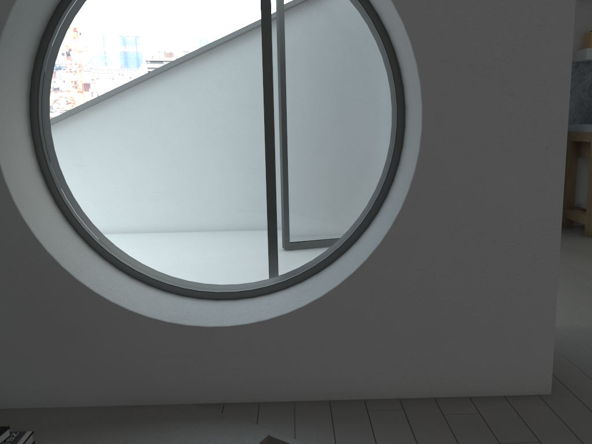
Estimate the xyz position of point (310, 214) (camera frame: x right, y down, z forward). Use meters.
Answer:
(1.41, 0.78, 48.85)

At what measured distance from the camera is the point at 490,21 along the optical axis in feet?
5.60

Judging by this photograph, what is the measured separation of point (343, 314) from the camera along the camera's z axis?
1864mm

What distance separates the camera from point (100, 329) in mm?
1862

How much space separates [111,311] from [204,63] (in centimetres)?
2078

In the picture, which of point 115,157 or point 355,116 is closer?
point 115,157

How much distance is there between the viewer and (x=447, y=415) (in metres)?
1.80

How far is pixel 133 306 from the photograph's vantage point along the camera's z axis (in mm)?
1885

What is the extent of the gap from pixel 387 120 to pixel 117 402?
47588 mm

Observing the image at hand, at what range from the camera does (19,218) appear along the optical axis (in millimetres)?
1794

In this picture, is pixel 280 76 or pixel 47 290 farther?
pixel 280 76

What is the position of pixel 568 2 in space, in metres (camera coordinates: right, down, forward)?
(0.90, -0.68, 1.70)

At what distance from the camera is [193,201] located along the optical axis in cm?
2195

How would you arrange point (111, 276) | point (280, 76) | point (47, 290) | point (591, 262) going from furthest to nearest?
1. point (280, 76)
2. point (591, 262)
3. point (111, 276)
4. point (47, 290)

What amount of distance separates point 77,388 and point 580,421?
1.79m

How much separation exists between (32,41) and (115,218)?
2049cm

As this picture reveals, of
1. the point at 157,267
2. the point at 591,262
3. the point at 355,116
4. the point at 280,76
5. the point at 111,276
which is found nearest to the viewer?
the point at 111,276

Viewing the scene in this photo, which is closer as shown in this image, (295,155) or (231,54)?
(231,54)

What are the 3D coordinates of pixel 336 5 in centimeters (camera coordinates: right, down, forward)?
(361, -1805, 4598)

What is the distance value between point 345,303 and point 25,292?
45.3 inches

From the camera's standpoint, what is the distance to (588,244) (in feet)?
13.7

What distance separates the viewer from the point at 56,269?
182 centimetres

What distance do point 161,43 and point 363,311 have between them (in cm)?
3331
